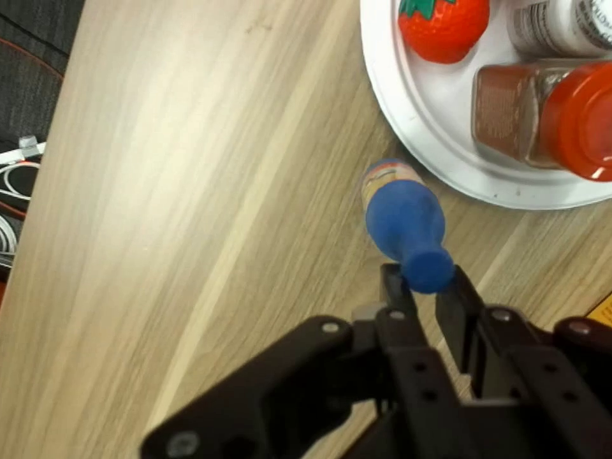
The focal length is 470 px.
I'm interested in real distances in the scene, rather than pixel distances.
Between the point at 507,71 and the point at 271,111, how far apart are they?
130 mm

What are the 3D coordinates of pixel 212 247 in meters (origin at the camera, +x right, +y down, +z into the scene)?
(-0.060, 0.012, 0.307)

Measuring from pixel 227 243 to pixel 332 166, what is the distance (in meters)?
0.08

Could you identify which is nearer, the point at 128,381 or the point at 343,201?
the point at 343,201

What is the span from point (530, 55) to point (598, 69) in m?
0.09

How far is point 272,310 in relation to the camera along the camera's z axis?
0.32 metres

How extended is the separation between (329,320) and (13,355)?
31.4 centimetres

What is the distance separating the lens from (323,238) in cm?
30.1

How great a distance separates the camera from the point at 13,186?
4.708ft

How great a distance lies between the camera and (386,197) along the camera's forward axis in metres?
0.19

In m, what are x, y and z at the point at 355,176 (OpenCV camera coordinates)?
(0.031, -0.032, 0.285)

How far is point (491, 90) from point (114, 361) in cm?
30.3

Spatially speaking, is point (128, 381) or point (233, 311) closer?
point (233, 311)

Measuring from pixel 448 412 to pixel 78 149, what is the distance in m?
0.28

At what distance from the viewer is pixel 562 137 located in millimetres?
165

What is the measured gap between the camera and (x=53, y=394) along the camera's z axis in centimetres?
35.5

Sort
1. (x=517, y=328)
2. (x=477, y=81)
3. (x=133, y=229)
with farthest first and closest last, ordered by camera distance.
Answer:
(x=133, y=229), (x=477, y=81), (x=517, y=328)

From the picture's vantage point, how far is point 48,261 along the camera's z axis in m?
0.32

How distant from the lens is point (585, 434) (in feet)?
0.24

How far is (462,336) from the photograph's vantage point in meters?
0.14

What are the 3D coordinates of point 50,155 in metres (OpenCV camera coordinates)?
(-0.152, -0.045, 0.292)

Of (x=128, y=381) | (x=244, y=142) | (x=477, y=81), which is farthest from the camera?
(x=128, y=381)
